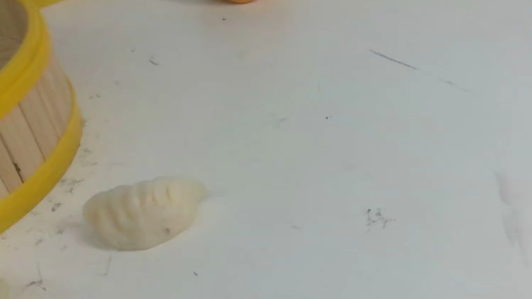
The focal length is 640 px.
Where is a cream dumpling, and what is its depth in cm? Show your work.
Position in the image: (144, 211)
Edges: (88, 226), (201, 203)
Apparent size = sqrt((201 - 88)^2 + (226 - 203)^2) = 115 px
Real size ≈ 5.5 cm
Depth = focal length * real size / apparent size = 640 * 5.5 / 115 = 30.6 cm
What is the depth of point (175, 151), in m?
0.370
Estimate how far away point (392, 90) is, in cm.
40.3
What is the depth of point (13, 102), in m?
0.315
